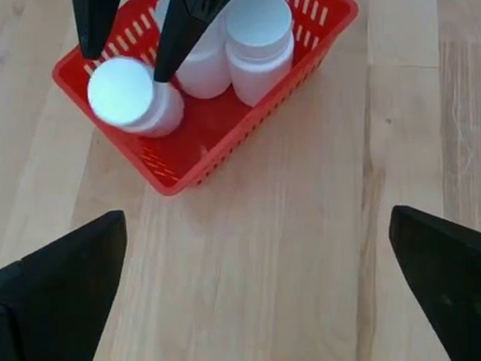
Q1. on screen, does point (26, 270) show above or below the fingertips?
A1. below

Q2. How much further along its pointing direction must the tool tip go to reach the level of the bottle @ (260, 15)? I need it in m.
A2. 0.114 metres

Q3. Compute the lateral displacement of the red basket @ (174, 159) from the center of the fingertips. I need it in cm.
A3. 4.2 centimetres left

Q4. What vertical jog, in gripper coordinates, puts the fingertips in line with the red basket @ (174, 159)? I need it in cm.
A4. 3.6 centimetres down

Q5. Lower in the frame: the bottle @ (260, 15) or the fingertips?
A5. the fingertips

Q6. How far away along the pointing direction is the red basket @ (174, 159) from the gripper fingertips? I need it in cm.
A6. 14.3 centimetres

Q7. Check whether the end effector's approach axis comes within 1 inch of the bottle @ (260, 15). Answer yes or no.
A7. no

